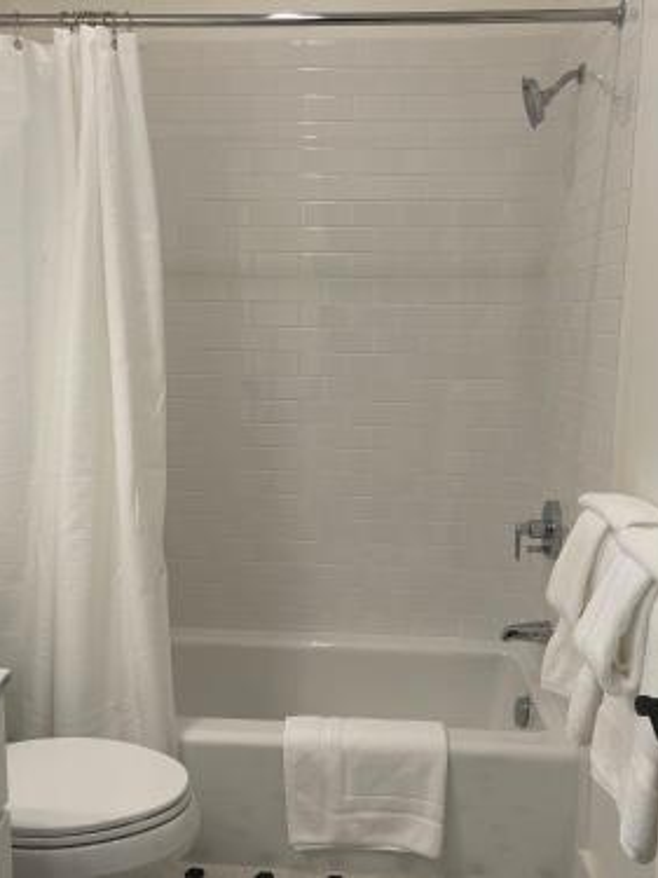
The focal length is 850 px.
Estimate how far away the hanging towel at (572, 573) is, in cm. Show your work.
Opposite edges: (592, 511), (558, 618)
Physical size ≈ 19.5 cm
Size in pixels = √((592 - 558)² + (618 - 511)²) = 112 px
Distance from the camera = focal length × physical size / size in pixels = 850 × 19.5 / 112 = 148.0 cm
